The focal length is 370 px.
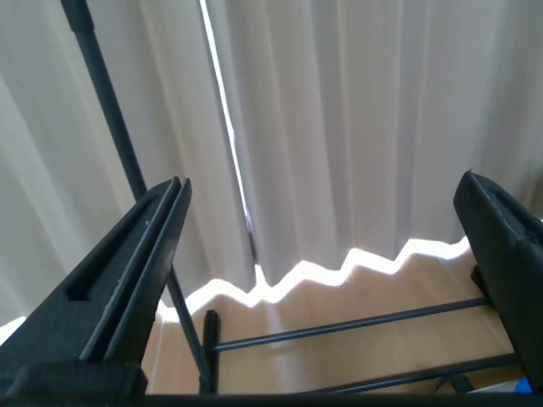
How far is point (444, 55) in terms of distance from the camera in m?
0.769

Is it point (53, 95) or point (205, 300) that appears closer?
point (53, 95)

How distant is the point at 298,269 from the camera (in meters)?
1.039

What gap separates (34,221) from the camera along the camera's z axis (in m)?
0.900

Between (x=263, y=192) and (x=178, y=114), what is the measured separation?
25.9cm

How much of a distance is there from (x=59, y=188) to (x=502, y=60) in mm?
1014

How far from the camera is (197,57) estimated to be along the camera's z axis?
719mm

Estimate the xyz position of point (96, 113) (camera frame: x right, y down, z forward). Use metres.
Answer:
(-0.345, -0.179, 0.752)

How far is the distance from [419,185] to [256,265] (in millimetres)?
482

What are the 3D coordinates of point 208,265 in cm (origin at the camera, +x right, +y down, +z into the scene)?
(-17.0, 16.8, 102.0)

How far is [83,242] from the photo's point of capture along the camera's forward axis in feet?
3.060

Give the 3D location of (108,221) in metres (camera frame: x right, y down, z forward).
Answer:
(-0.392, 0.042, 0.912)

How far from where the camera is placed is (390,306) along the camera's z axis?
93.0cm

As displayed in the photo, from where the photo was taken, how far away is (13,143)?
0.798 meters

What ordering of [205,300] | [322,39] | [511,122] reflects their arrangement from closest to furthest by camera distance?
[322,39] → [511,122] → [205,300]

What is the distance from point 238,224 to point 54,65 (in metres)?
0.495

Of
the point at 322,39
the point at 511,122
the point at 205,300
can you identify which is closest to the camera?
the point at 322,39

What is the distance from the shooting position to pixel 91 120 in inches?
30.22

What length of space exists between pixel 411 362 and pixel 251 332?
0.379 meters

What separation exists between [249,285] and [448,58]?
2.416 ft

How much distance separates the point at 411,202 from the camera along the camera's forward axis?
3.169 feet

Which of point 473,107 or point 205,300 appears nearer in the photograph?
point 473,107

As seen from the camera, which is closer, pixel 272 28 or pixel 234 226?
pixel 272 28
